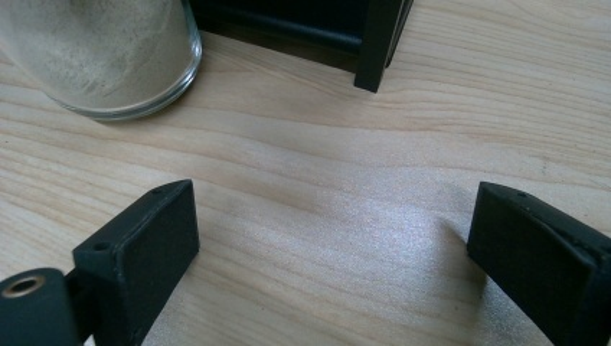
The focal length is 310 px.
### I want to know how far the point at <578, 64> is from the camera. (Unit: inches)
About 7.0 inches.

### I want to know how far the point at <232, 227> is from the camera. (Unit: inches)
About 5.4 inches.

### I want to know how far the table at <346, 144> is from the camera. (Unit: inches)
About 6.2 inches.

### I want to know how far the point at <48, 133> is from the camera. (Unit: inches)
About 6.3 inches.

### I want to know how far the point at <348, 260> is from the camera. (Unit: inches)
About 5.1 inches.

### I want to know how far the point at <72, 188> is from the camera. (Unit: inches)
About 5.8 inches.

